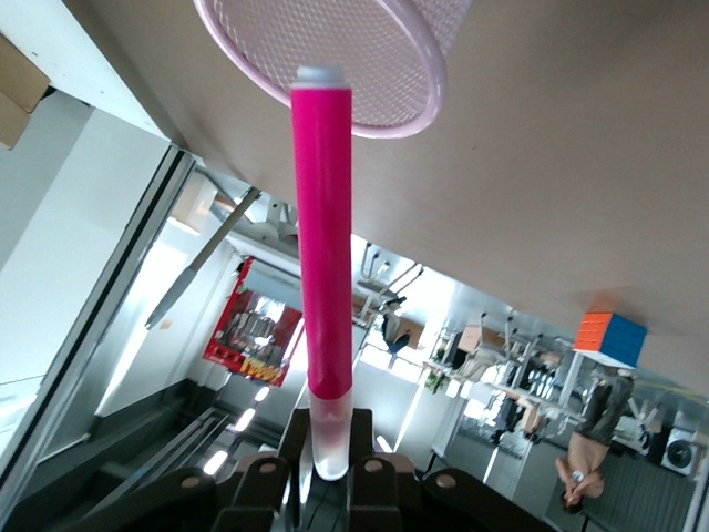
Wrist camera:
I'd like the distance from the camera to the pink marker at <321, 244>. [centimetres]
10.3 centimetres from the camera.
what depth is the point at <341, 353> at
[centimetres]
Close to 12.0 centimetres.
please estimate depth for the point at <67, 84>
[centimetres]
70.4 centimetres, roughly.
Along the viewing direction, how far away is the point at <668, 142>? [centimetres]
24.9 centimetres from the camera.
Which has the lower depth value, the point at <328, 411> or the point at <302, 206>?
The point at <302, 206> is nearer the lens.
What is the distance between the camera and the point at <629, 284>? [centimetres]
Approximately 47.6 centimetres.
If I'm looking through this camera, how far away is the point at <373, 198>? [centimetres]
Estimated at 58.6 centimetres.
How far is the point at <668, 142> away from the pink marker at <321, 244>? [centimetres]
~24.9 centimetres
